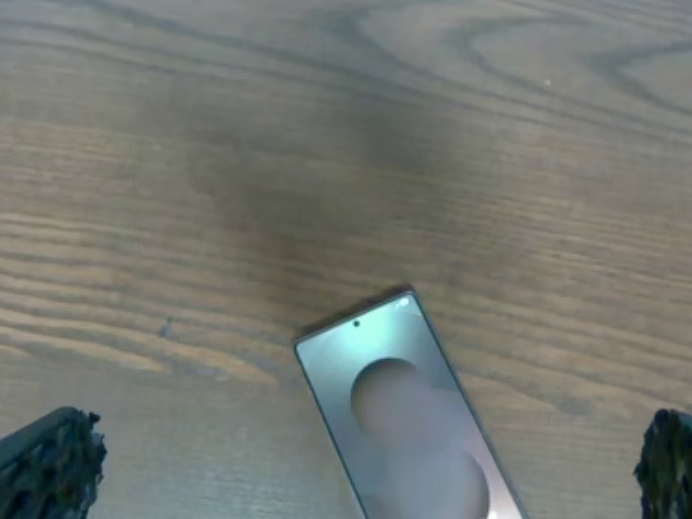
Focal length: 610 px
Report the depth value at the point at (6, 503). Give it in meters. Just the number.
0.075
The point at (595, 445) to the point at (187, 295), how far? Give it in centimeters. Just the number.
25.0
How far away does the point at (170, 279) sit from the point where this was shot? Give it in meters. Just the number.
0.360
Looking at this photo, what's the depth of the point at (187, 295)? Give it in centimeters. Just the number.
35.8
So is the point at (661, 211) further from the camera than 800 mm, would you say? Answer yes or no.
no
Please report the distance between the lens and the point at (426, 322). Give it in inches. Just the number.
13.8
